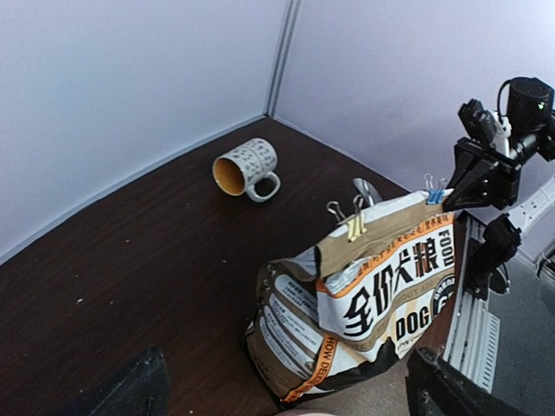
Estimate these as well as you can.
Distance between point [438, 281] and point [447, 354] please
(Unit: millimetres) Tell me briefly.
Point [447, 354] lies at a distance from point [438, 281] of about 223 millimetres.

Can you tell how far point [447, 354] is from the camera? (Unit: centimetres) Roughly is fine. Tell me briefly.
The depth of point [447, 354] is 42 centimetres.

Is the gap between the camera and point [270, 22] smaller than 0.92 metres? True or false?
true

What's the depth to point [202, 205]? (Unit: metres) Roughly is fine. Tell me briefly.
The distance from the camera to point [202, 205] is 0.57 metres.

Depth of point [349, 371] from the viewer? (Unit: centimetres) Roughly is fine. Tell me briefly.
The range from the camera to point [349, 371] is 25 centimetres.

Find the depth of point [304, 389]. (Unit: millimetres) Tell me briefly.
Seen from the camera, point [304, 389] lies at a depth of 278 millimetres.

